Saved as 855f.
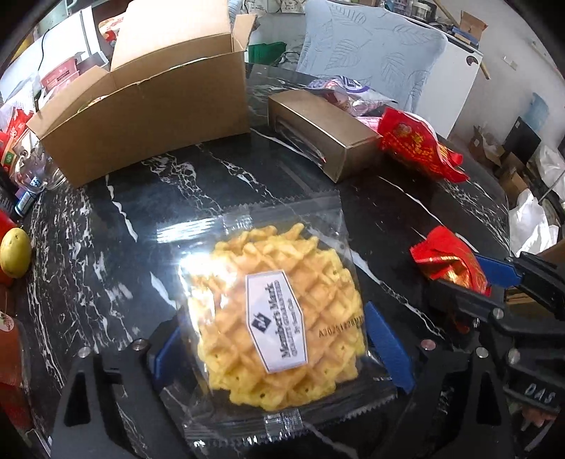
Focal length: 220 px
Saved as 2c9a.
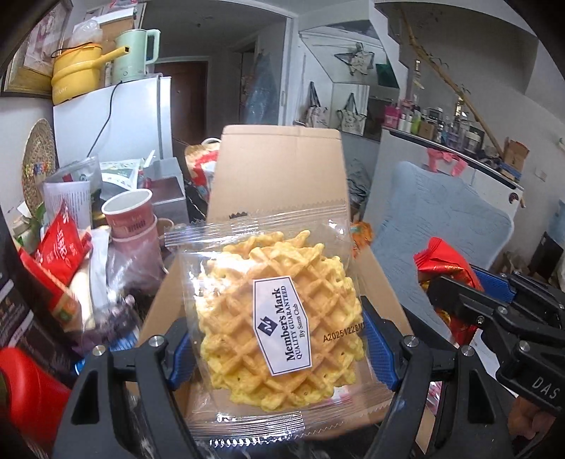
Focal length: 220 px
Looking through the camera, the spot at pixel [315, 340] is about 3.3 inches away.
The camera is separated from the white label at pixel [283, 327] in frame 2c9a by 3.3 inches.
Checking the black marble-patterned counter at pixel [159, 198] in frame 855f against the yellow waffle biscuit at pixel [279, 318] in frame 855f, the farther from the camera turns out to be the black marble-patterned counter.
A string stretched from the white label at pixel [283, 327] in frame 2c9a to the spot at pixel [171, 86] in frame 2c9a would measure 149.6 inches.
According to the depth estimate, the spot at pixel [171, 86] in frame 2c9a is 96.5 inches from the camera.
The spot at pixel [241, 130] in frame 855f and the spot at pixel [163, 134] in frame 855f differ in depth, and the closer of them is the spot at pixel [163, 134] in frame 855f.
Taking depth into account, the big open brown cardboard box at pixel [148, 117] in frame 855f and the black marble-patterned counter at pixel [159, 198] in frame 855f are 3.0 inches apart.
